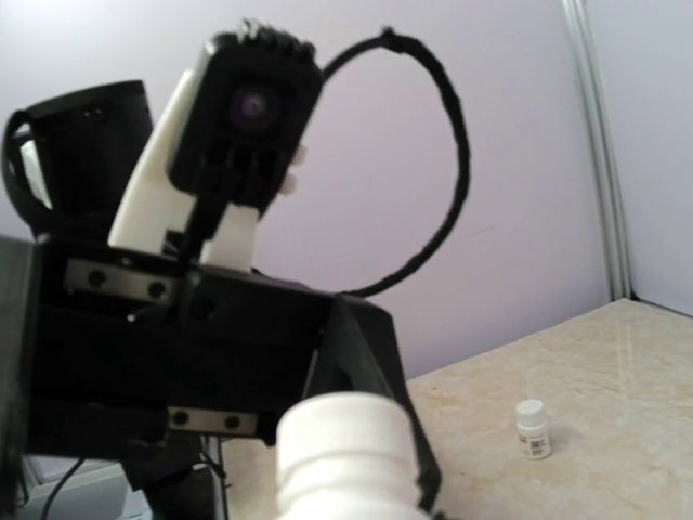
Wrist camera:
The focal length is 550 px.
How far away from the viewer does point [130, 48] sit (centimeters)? 68.6 cm.
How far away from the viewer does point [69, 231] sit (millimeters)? 219 mm.
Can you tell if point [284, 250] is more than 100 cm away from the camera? Nope.
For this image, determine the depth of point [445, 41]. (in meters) 0.798 m.
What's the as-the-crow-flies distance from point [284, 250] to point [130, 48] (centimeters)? 35.2 cm.
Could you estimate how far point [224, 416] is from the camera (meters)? 0.191 m.
